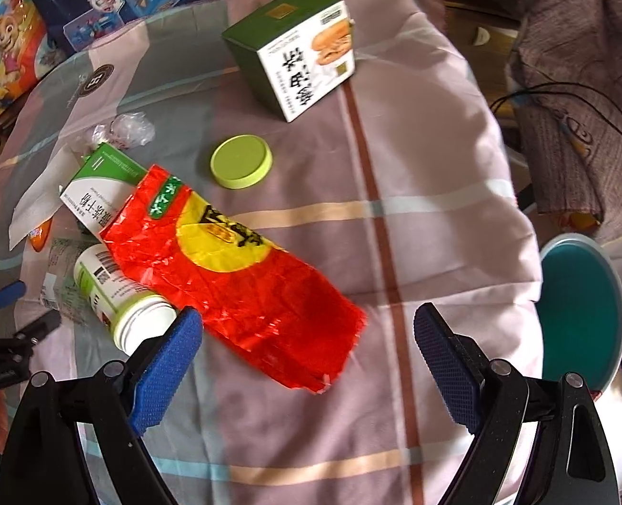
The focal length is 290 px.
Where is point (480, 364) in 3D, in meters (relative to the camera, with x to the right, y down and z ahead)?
(0.050, 0.034, 0.072)

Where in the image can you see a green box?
(294,53)

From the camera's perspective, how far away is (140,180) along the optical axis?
8.33 inches

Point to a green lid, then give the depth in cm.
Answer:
[242,161], 24.6 cm

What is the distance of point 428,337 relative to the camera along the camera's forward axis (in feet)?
0.327

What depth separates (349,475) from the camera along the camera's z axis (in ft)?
0.560

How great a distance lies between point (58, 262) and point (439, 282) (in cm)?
34.4

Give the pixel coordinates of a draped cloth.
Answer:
(567, 27)

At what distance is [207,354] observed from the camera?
20.6 centimetres

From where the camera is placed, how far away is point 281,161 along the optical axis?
0.254 m

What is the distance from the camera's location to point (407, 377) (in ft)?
0.624

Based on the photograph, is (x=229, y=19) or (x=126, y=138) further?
(x=229, y=19)

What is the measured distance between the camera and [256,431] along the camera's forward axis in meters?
0.186

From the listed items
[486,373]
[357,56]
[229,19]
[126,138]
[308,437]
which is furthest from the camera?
[229,19]

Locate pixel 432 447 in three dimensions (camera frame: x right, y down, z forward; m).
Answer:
(0.089, 0.147, 0.169)

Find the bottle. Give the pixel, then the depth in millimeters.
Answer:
(123, 295), 174 millimeters

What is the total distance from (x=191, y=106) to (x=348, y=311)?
28.0cm

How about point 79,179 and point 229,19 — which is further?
point 229,19

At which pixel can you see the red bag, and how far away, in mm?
(237,267), 205 mm

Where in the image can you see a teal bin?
(580, 310)

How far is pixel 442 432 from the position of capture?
170 mm

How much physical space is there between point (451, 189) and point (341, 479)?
248mm

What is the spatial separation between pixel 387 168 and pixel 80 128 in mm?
425
